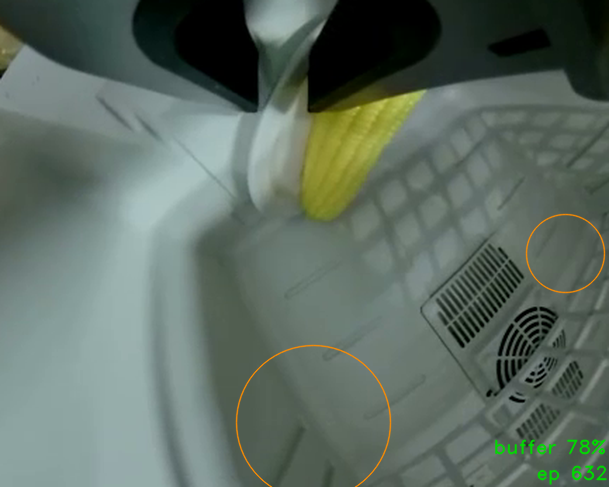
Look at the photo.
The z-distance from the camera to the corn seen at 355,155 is 12.4 centimetres.
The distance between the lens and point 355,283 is 18.2 centimetres.
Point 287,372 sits 16.5 centimetres from the camera.
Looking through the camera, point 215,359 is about 10.9 centimetres away.
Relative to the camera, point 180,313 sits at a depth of 10.6 centimetres.
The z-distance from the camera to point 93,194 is 7.7 centimetres.
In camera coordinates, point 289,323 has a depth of 17.9 centimetres.
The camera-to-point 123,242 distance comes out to 9.2 centimetres.
